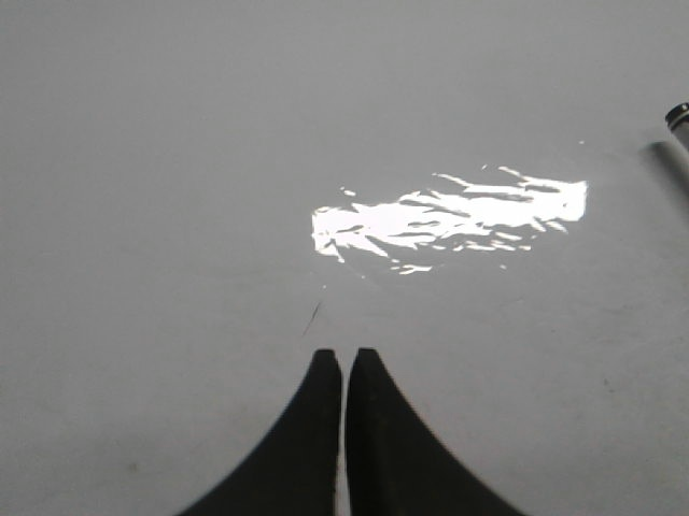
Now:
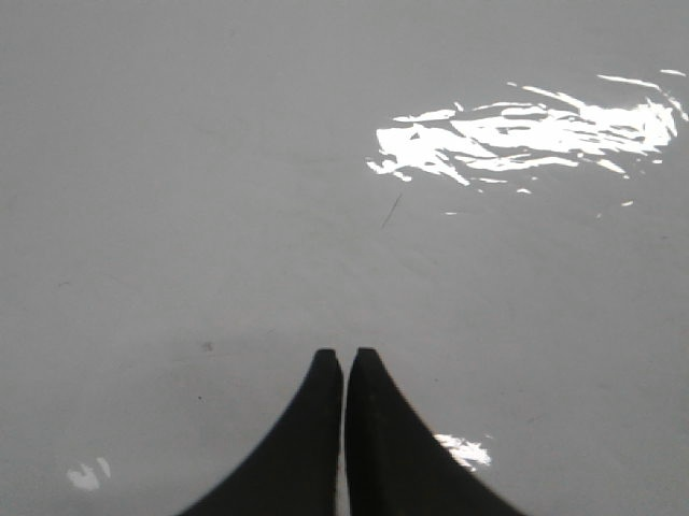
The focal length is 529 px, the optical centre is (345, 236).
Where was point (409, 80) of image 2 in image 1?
[322, 193]
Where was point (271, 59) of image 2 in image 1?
[191, 180]
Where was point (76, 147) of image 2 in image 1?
out of view
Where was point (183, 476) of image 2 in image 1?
out of view
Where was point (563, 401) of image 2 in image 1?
hidden
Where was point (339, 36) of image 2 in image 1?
[255, 156]
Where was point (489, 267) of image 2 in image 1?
[406, 367]
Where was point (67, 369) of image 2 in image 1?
out of view
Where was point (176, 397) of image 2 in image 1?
out of view
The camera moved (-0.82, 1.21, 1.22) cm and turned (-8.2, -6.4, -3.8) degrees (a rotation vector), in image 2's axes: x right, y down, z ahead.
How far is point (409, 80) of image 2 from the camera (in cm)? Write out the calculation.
Same point in image 1: (322, 193)
Lens distortion: small
Without the rotation = (322, 193) rotated by (8.2, 6.4, 3.8) degrees = (387, 116)
Shift in y = 116 − 80 = 36 px
Pixels from centre = 116 − 236 = -120 px
Depth = (focal length × move down − pixels from centre × move ahead) / shift = (529 × 1.21 − (-120) × 1.22) / 36 = (640.09 − (-146.4)) / 36 = 786.49 / 36 = 21.8 cm
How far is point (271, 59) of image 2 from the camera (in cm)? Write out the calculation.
Same point in image 1: (191, 180)
Lens distortion: small
Without the rotation = (191, 180) rotated by (8.2, 6.4, 3.8) degrees = (257, 96)
Shift in y = 96 − 59 = 37 px
Pixels from centre = 96 − 236 = -140 px
Depth = (focal length × move down − pixels from centre × move ahead) / shift = (529 × 1.21 − (-140) × 1.22) / 37 = (640.09 − (-170.8)) / 37 = 810.89 / 37 = 21.9 cm
